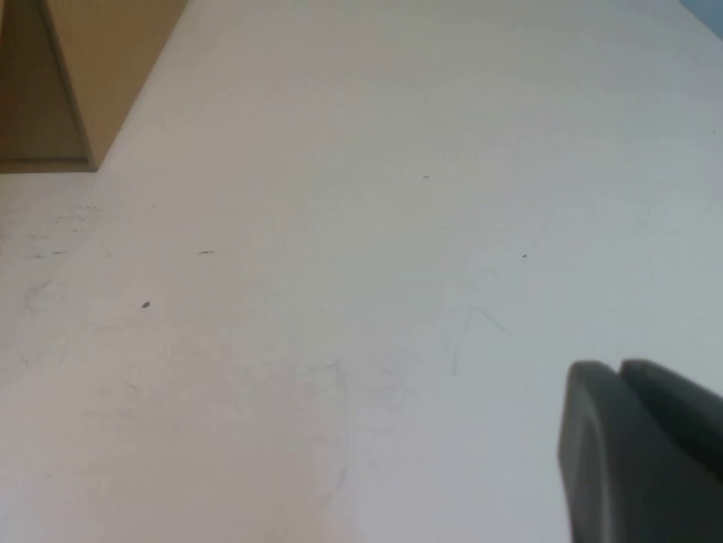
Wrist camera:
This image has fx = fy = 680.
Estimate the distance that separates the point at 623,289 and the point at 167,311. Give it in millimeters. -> About 227 mm
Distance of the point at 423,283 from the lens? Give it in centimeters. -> About 35.0 cm
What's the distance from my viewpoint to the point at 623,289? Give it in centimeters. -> About 34.4 cm
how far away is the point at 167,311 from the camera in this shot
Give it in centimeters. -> About 33.8 cm
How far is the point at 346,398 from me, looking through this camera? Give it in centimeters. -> About 29.3 cm
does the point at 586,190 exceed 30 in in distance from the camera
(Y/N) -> N
